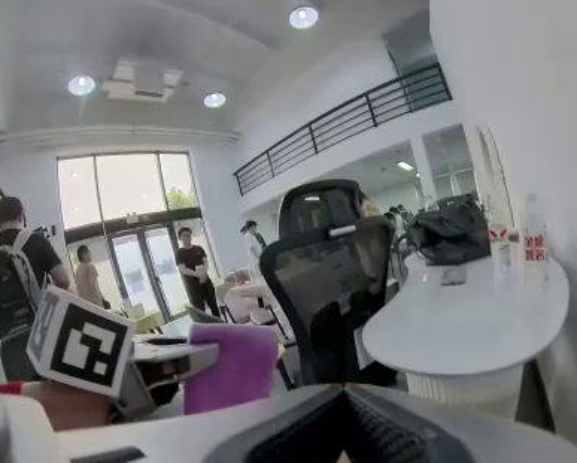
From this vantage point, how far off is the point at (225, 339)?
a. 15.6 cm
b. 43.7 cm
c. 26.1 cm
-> c.
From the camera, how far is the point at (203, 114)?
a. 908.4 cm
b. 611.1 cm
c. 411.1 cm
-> b.
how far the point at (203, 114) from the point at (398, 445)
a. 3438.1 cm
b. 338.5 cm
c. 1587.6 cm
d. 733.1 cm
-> d.
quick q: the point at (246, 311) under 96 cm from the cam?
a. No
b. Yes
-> a.
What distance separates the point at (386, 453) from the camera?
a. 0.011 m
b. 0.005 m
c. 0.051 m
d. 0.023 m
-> c.
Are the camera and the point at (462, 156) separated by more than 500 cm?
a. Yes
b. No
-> b.
